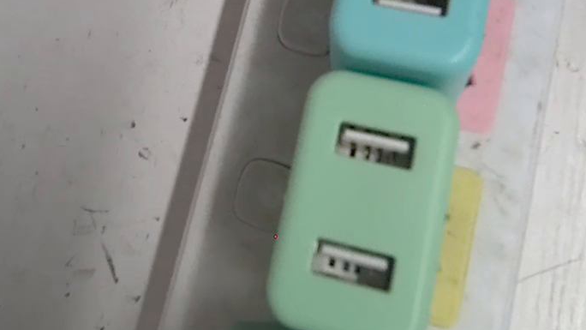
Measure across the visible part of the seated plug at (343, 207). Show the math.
Physical span: about 2.6 cm
Edges: (285, 196), (443, 228)
Span in the image = sqrt((443 - 285)^2 + (228 - 196)^2) = 161 px
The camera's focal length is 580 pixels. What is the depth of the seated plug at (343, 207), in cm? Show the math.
Distance = focal length * physical span / span in the image = 580 * 2.6 / 161 = 9.4 cm
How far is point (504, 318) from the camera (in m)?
0.138
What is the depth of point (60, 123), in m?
0.183
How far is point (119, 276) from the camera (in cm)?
17.1
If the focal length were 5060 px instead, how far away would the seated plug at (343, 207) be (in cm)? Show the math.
Distance = focal length * physical span / span in the image = 5060 * 2.6 / 161 = 81.7 cm
